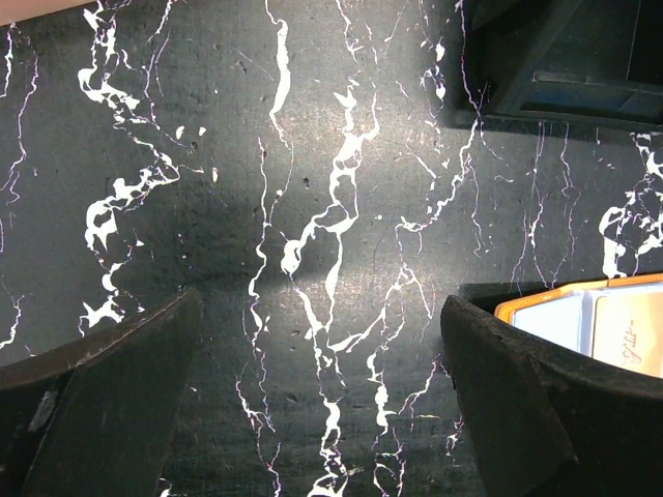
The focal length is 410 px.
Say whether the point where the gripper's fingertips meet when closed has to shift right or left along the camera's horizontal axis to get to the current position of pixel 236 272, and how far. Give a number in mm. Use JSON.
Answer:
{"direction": "left", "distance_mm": 49}

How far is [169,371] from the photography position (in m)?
0.12

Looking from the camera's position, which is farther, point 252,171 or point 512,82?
point 252,171

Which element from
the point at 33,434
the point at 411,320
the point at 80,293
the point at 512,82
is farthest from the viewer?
the point at 411,320

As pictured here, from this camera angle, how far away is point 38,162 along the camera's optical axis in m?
0.21

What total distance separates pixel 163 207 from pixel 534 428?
0.664 feet

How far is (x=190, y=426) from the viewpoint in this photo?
247 millimetres

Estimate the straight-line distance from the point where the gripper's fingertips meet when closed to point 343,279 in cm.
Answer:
9.9

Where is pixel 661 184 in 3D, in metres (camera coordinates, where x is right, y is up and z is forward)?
(0.229, 0.045, 0.273)

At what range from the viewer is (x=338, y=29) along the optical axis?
223 millimetres

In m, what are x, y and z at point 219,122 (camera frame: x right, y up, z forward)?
(-0.057, 0.070, 0.221)

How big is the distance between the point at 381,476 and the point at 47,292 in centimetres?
23.9

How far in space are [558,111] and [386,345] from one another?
6.54 inches

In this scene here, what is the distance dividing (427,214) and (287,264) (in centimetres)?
9.0

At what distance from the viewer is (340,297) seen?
249 millimetres

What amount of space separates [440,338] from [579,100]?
6.19 inches

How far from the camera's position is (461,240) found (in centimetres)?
25.6

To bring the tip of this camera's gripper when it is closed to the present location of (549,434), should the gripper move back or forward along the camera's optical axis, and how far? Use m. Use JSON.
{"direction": "back", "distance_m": 0.072}

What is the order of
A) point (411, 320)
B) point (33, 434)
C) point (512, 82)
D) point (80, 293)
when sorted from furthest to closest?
point (411, 320) > point (80, 293) > point (512, 82) > point (33, 434)

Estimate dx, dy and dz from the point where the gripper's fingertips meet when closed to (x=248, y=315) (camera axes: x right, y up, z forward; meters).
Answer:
(-0.043, -0.019, 0.092)

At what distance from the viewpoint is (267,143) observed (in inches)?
8.93

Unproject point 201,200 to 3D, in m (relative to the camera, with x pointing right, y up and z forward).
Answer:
(-0.068, 0.028, 0.226)

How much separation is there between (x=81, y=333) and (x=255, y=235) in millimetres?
113

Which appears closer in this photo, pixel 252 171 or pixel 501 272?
pixel 252 171

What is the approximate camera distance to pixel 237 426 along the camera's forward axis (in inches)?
9.94

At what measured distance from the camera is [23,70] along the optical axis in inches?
7.95
